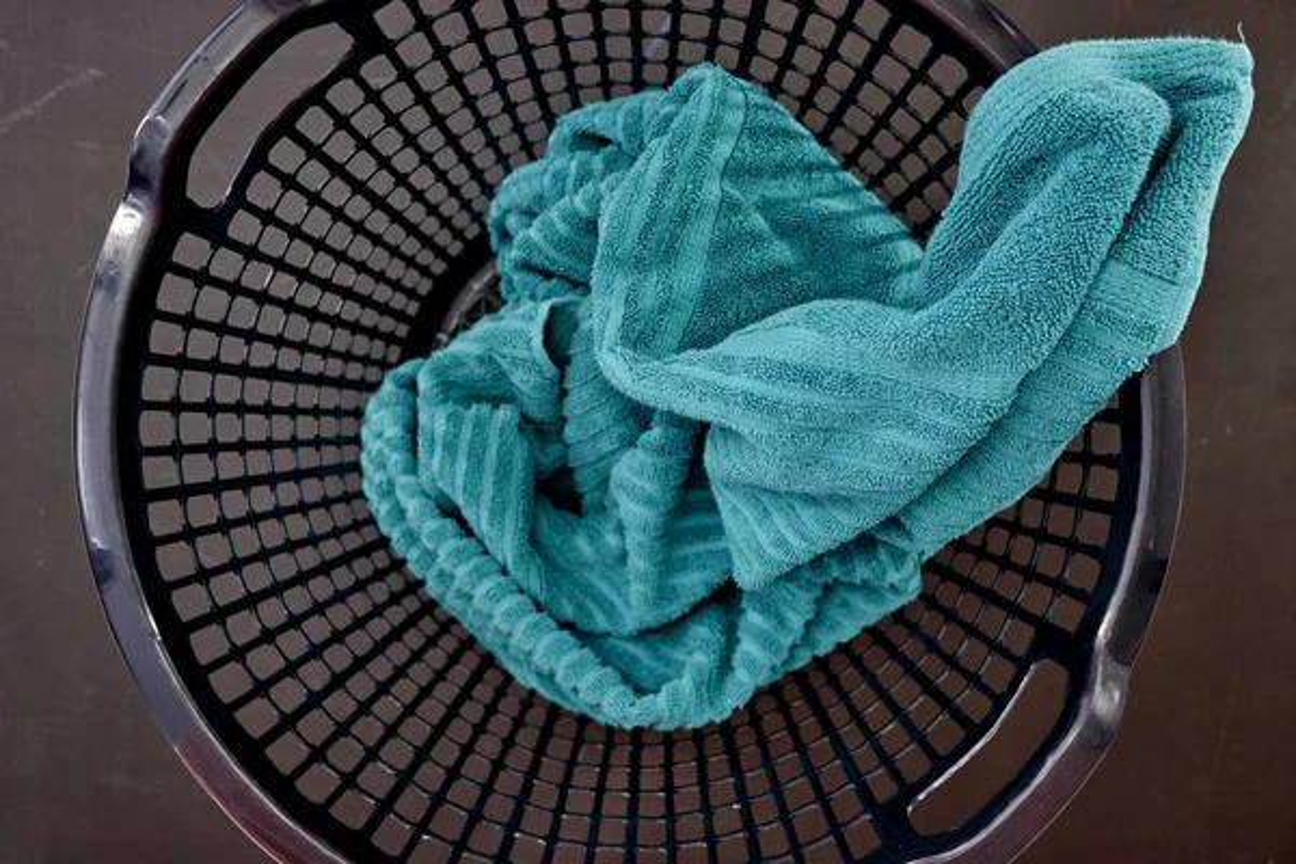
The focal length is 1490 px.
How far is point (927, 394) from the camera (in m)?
0.450
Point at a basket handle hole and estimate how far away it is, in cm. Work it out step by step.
Position in the image: (262, 111)
Edges: (189, 195), (338, 27)
Apparent size = √((338 − 189)² + (195 − 27)²) = 225 px
Real size ≈ 10.1 cm
Distance = focal length × real size / apparent size = 1490 × 10.1 / 225 = 66.9 cm
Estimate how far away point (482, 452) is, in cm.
55.6
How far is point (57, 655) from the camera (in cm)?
69.0
